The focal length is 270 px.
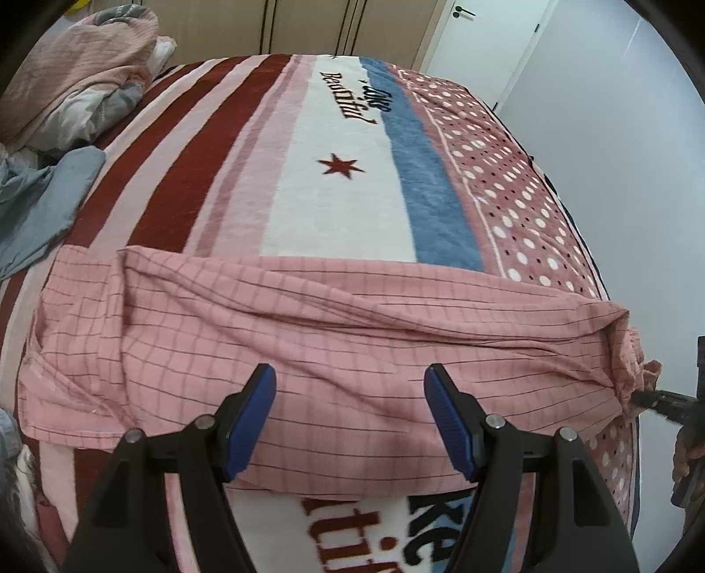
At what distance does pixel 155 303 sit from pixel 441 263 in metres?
0.25

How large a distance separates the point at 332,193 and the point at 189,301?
0.18 meters

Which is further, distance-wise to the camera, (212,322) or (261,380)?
(212,322)

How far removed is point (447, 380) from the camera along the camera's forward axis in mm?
98

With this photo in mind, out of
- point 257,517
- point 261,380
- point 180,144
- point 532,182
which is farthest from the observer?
point 532,182

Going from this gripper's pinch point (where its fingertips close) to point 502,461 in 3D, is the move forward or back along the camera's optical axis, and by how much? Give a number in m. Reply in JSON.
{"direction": "back", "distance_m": 0.077}

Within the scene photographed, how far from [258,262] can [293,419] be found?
0.12 metres

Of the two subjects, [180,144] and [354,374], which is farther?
[180,144]

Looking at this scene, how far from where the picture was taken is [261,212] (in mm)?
241

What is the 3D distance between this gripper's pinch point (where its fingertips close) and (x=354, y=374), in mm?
33

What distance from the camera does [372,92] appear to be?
444 millimetres

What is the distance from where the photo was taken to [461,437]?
0.07 meters

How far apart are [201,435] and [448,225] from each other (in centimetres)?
28.9

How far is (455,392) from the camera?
8.9 cm

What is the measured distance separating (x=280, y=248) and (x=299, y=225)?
0.03 meters

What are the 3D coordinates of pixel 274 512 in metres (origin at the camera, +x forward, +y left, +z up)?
(0.129, 0.049, -0.140)

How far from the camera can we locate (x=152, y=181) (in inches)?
9.49

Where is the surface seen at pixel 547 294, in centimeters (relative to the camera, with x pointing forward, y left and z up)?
(26.0, -23.4, 0.3)

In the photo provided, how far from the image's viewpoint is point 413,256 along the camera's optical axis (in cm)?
24.6

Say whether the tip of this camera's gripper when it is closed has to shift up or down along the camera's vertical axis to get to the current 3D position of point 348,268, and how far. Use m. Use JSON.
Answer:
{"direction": "up", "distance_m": 0.057}

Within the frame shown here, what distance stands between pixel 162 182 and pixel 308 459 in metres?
0.32

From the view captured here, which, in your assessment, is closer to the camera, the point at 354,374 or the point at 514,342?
the point at 354,374

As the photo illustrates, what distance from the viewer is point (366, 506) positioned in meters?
0.14

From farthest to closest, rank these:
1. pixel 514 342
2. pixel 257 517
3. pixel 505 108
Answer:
1. pixel 505 108
2. pixel 514 342
3. pixel 257 517

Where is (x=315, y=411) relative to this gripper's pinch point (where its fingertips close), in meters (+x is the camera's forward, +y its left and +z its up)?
(0.012, 0.020, -0.030)

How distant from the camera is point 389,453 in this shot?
0.14 meters

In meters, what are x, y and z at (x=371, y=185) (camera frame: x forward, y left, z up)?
(0.286, -0.024, 0.124)
